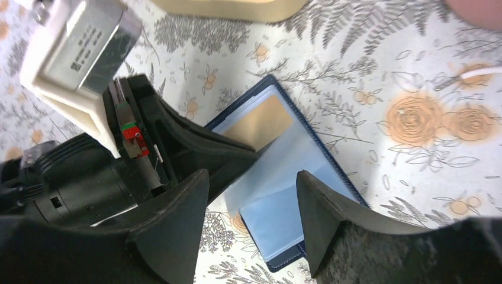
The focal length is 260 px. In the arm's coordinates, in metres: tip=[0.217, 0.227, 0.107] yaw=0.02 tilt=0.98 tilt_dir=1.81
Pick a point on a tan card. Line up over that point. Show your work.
Tan card: at (267, 121)
Where the gripper would land: (283, 171)
Gap right in the picture ≈ -0.016 m
Gap up in the picture ≈ 0.047 m
Picture right, in the arm's axes = (cos(yaw), sin(yaw)) = (cos(0.02), sin(0.02)) = (1.000, 0.020)
Picture up, in the arm's axes = (-sin(yaw), cos(yaw)) = (-0.020, 1.000)
Move = gap right × picture right + gap up × picture up = -0.016 × (1.000, 0.020) + 0.047 × (-0.020, 1.000) = (-0.017, 0.047) m
Target = tip + move = (0.217, 0.227) + (-0.017, 0.047) = (0.200, 0.274) m
Length of the move = √((-0.017)² + 0.047²) = 0.050 m
Lined up before moving (within 0.02 m)? 0.050 ≥ 0.02, so no
